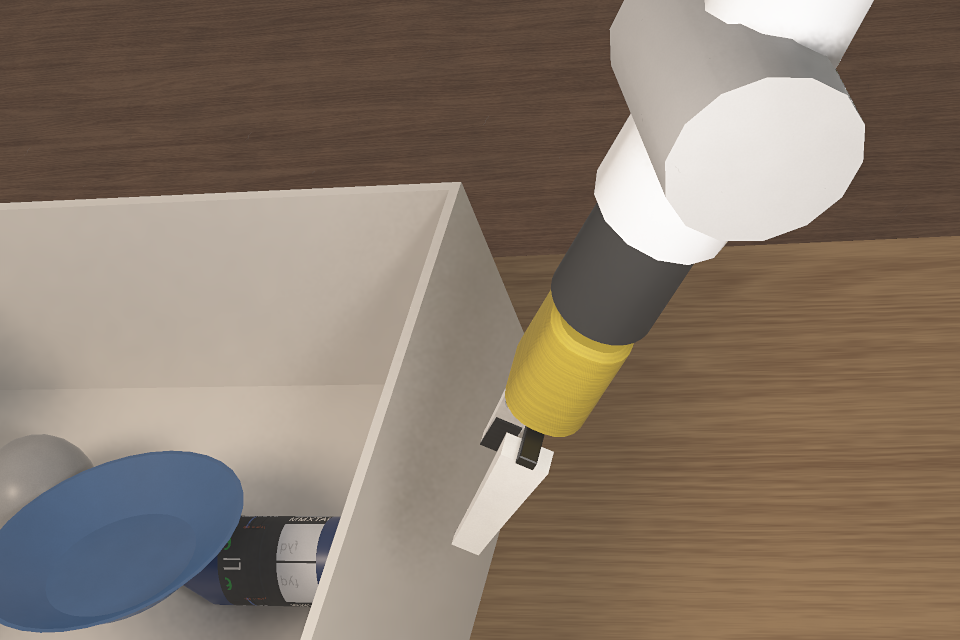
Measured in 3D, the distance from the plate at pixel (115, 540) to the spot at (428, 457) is 0.22 meters.
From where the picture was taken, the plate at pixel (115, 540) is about 1.47 meters away.
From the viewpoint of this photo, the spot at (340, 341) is 1.54 meters away.
